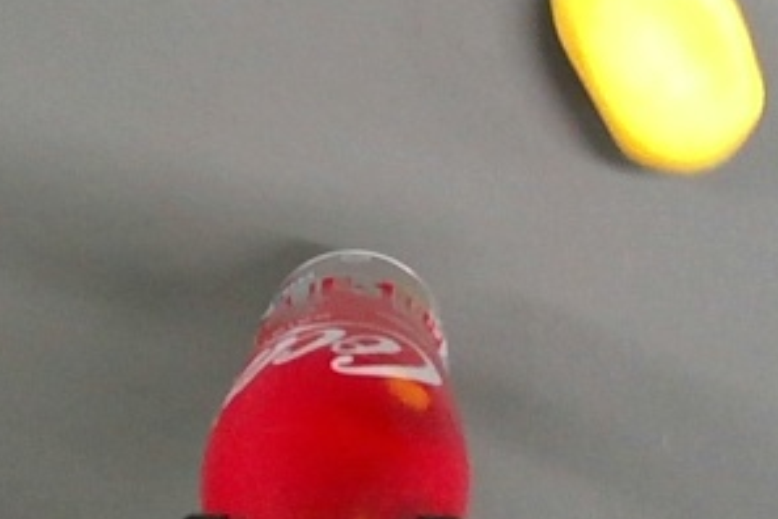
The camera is 35 cm above the tabletop.
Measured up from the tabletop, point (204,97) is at 0 cm.
